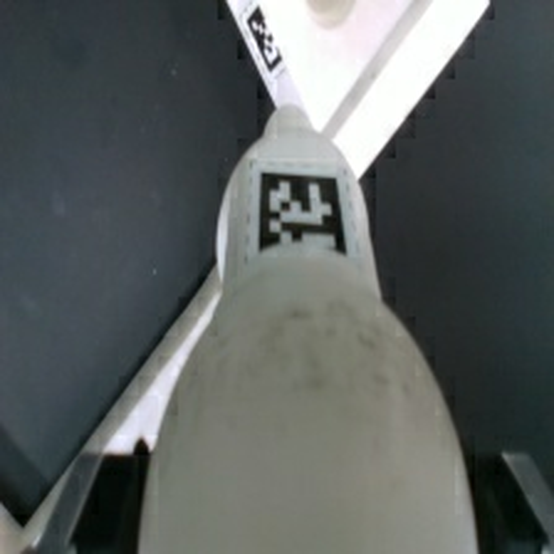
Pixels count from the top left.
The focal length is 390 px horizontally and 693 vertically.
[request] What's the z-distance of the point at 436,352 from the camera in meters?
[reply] 0.290
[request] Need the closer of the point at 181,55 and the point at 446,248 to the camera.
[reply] point at 181,55
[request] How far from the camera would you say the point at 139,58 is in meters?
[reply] 0.226
